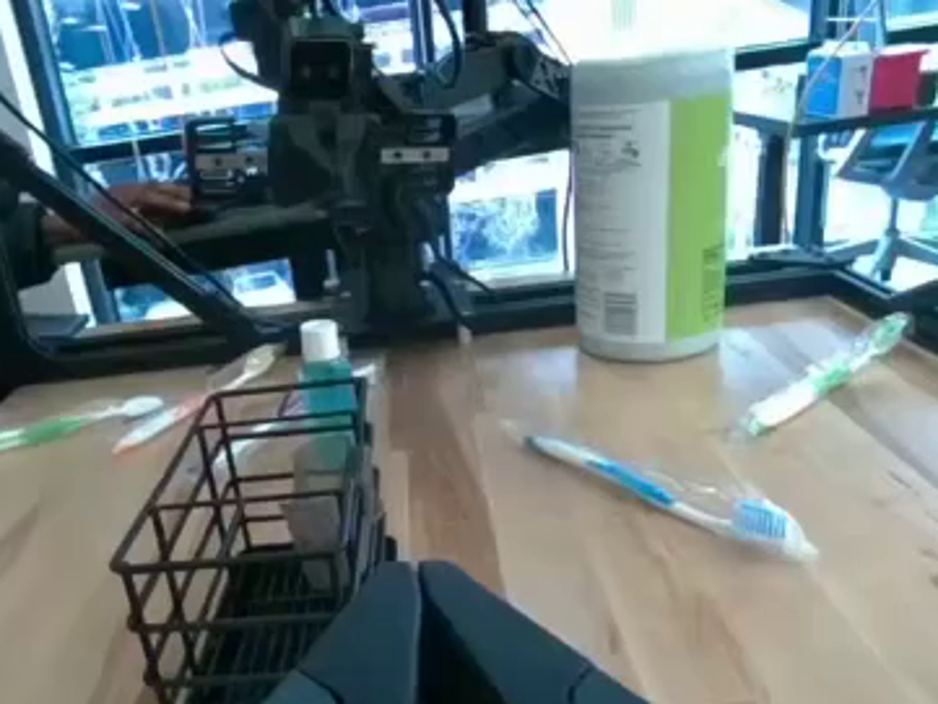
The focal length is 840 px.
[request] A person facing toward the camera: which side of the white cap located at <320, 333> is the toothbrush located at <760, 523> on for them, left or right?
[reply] left
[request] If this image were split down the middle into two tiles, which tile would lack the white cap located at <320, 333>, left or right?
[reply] right
